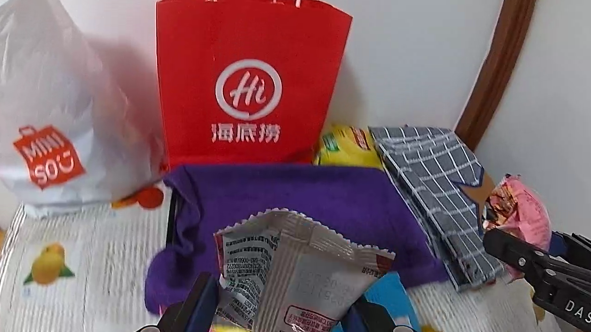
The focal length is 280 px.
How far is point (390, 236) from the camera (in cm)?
39.0
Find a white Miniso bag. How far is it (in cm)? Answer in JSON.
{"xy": [46, 112], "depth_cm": 22.2}
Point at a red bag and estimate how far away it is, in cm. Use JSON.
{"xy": [248, 68], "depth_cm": 31.4}
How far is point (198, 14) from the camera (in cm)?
24.9
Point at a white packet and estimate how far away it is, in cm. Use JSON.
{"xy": [292, 278], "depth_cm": 9.8}
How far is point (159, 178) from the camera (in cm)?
42.2
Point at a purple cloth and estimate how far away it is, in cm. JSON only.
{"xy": [355, 201], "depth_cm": 43.7}
